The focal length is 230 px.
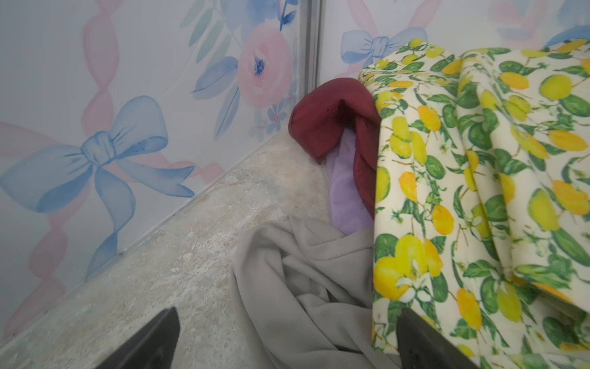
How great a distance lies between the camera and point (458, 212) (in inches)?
6.70

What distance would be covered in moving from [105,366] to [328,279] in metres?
0.147

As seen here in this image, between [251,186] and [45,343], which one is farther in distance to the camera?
[251,186]

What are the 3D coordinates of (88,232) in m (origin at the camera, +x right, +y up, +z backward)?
(-0.220, -0.048, -0.233)

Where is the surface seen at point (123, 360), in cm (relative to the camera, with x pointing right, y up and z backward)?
(-5.0, -4.8, -6.3)

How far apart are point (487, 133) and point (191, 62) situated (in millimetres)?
300

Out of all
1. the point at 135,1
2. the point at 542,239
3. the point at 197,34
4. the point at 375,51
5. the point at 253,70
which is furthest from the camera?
the point at 375,51

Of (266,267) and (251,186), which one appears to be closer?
(266,267)

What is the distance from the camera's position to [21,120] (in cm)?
16.7

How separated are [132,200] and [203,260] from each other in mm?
127

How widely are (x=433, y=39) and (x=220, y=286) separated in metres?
0.434

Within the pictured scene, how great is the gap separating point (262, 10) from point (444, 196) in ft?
1.107

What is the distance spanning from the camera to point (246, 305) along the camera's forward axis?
160 mm

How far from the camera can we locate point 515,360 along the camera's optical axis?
0.143 metres

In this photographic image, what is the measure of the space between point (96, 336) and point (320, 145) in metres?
0.264

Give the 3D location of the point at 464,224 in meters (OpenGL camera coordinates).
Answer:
(0.122, -0.027, -0.168)

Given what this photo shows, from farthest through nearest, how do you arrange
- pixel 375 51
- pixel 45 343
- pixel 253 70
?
pixel 375 51, pixel 253 70, pixel 45 343

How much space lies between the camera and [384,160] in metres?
0.160

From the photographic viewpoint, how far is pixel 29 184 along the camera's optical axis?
18.2 centimetres

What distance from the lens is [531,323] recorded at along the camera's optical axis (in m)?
0.156

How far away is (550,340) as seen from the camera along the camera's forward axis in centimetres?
15.4

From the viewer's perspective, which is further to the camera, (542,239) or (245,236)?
(245,236)

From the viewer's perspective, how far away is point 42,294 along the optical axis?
0.215 meters
